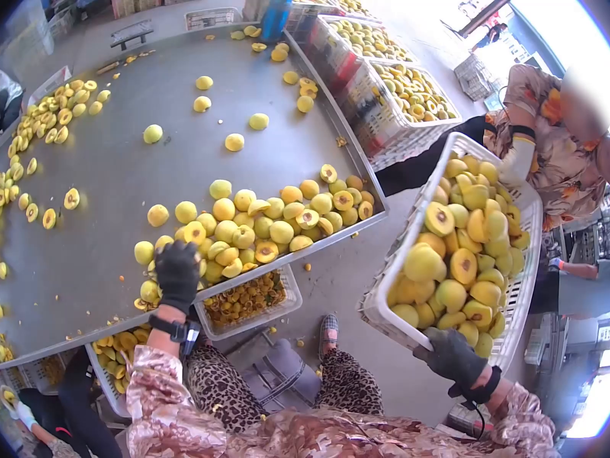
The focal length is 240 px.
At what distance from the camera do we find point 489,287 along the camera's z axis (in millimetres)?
335

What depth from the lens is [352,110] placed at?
95.6cm

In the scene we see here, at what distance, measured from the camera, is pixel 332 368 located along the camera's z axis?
2.621 ft

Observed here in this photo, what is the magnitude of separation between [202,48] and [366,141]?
876 millimetres

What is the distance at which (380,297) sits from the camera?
0.356m

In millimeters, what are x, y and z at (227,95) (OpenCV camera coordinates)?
(-290, -508, 753)

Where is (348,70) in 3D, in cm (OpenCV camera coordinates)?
(20.0, -70.8, 86.4)

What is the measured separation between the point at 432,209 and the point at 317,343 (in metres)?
0.923

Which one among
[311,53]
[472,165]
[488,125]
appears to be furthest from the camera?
[311,53]

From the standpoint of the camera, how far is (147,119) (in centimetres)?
63.2

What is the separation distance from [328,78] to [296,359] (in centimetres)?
124.6

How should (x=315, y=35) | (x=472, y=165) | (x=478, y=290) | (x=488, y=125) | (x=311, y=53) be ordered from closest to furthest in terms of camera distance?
(x=478, y=290), (x=472, y=165), (x=488, y=125), (x=315, y=35), (x=311, y=53)

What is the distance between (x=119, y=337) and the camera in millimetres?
564

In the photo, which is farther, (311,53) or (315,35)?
(311,53)

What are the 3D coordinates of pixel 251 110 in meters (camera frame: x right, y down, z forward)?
(-0.197, -0.440, 0.776)

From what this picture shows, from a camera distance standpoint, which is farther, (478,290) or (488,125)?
(488,125)

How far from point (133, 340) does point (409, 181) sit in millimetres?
1291

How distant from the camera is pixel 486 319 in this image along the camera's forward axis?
0.331 metres

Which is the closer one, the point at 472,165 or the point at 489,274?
the point at 489,274

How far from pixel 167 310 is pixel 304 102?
2.609ft

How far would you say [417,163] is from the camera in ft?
3.123

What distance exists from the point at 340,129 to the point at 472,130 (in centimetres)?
54.5

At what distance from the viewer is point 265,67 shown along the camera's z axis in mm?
858
